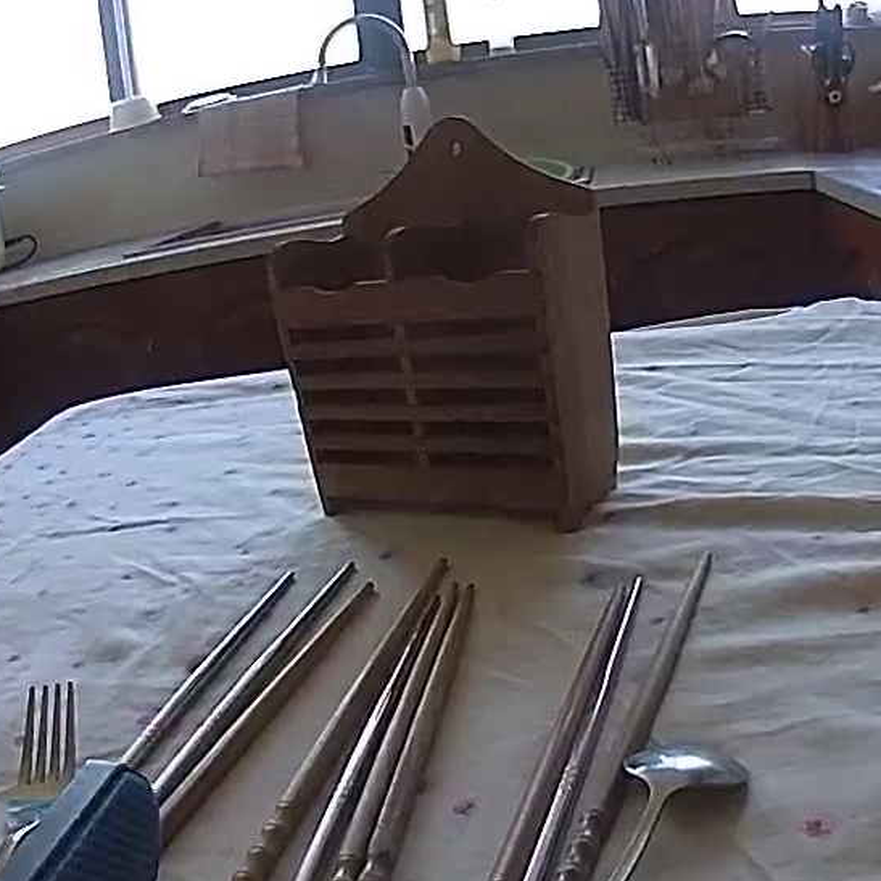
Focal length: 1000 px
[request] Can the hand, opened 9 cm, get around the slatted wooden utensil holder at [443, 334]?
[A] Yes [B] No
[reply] B
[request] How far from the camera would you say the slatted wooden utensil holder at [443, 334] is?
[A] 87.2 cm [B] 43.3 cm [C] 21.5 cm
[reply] B
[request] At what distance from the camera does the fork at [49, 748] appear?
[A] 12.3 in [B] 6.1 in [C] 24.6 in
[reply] A
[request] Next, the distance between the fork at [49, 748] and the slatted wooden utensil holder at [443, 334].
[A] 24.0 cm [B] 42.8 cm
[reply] A
